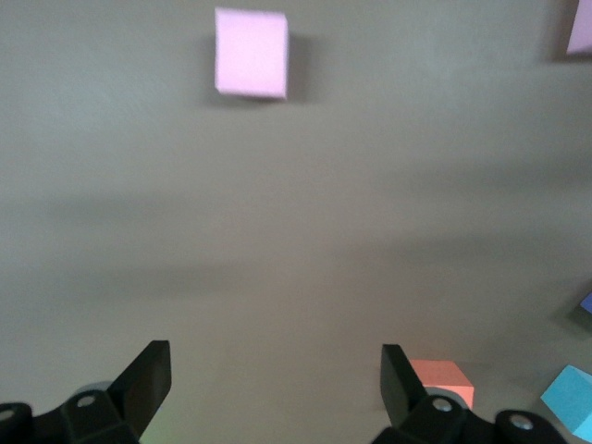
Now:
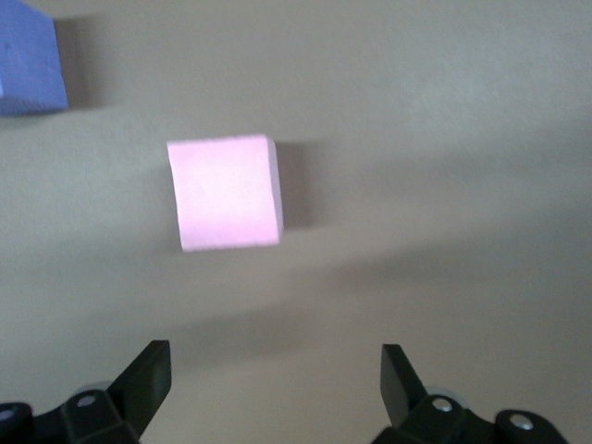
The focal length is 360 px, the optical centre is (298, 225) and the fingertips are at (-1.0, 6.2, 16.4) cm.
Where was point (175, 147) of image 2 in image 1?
[221, 11]
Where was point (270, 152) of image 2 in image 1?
[286, 29]
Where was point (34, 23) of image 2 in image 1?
out of view
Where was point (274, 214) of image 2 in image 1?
[282, 73]
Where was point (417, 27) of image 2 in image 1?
out of view
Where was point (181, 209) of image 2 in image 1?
[219, 59]
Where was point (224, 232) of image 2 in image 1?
[246, 81]
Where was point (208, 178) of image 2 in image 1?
[241, 39]
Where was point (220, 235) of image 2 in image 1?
[243, 83]
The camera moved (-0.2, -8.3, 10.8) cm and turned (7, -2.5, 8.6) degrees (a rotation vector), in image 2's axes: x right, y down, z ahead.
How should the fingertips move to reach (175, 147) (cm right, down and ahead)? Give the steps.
Match in image 1: (221, 11)
Lens distortion: small
Corrected for the turn = (221, 11) rotated by (-7, 2.5, -8.6) degrees = (216, 80)
Shift in y = 80 − 147 = -67 px
Pixels from centre = 80 − 225 = -145 px
Depth = (focal length × move down − pixels from centre × move ahead) / shift = (360 × (-8.3) − (-145) × 10.8) / (-67) = (-2988 − (-1566)) / (-67) = -1422 / (-67) = 21.2 cm
Right of the camera = (x − centre x) × depth / focal length = (175 − 298) × 21.2 / 360 = -7.2 cm
Down from the camera = (y − centre y) × depth / focal length = (147 − 225) × 21.2 / 360 = -4.6 cm
From the fingertips = (right, down, depth) − fingertips = (-7.2, -4.6, 21.2) − (-1.0, 6.2, 16.4) = (-6.2, -10.8, 4.8) cm
Between the fingers? no
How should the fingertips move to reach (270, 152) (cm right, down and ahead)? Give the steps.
Match in image 1: (286, 29)
Lens distortion: small
Corrected for the turn = (286, 29) rotated by (-7, 2.5, -8.6) degrees = (278, 85)
Shift in y = 85 − 152 = -67 px
Pixels from centre = 85 − 225 = -140 px
Depth = (focal length × move down − pixels from centre × move ahead) / shift = (360 × (-8.3) − (-140) × 10.8) / (-67) = (-2988 − (-1512)) / (-67) = -1476 / (-67) = 22.0 cm
Right of the camera = (x − centre x) × depth / focal length = (270 − 298) × 22.0 / 360 = -1.7 cm
Down from the camera = (y − centre y) × depth / focal length = (152 − 225) × 22.0 / 360 = -4.5 cm
From the fingertips = (right, down, depth) − fingertips = (-1.7, -4.5, 22.0) − (-1.0, 6.2, 16.4) = (-0.7, -10.7, 5.6) cm
Between the fingers? no
